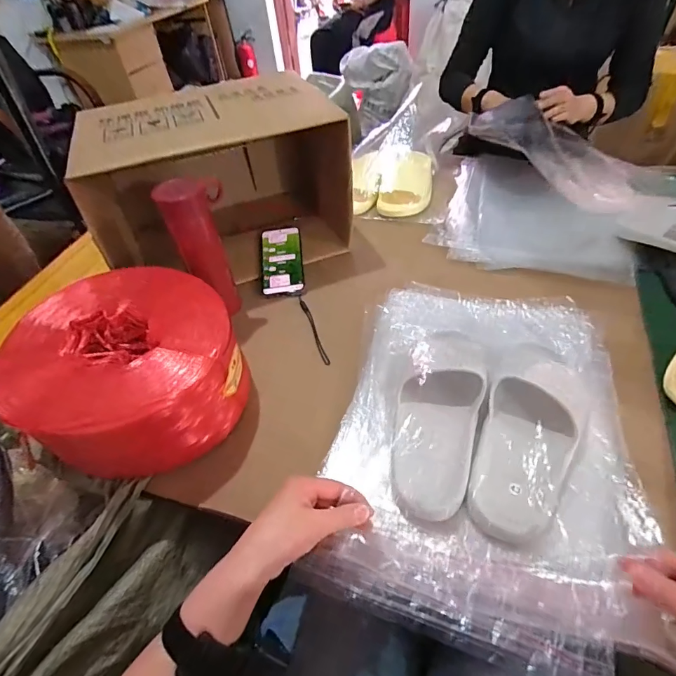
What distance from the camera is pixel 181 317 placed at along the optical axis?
51.0 centimetres

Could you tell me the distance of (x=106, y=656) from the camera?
0.42 m

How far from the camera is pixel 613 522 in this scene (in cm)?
41.1

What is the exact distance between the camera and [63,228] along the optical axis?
1.21 meters

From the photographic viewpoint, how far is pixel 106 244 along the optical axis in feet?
2.07

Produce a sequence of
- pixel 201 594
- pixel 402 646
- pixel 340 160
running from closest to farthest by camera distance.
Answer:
pixel 201 594
pixel 402 646
pixel 340 160

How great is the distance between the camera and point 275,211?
37.88 inches

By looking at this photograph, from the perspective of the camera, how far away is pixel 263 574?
0.35 metres

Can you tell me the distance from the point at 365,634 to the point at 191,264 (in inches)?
21.23

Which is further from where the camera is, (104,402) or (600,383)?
(600,383)

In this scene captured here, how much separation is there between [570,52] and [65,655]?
1.46 meters

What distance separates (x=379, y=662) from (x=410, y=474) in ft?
0.72

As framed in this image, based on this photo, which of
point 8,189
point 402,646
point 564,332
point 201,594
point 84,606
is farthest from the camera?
point 8,189

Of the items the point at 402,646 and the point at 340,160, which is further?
the point at 340,160

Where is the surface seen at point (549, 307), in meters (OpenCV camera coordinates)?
(0.326, -0.047, 0.620)

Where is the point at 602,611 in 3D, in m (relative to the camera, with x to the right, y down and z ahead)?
(0.241, 0.250, 0.368)

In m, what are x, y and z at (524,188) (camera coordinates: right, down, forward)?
(0.395, -0.318, 0.853)

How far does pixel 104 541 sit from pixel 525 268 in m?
0.73

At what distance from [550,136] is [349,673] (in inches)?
37.09

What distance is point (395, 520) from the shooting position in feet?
1.42

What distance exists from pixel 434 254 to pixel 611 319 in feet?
0.99

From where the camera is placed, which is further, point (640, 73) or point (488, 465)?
point (640, 73)

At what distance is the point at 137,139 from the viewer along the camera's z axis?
2.021 ft
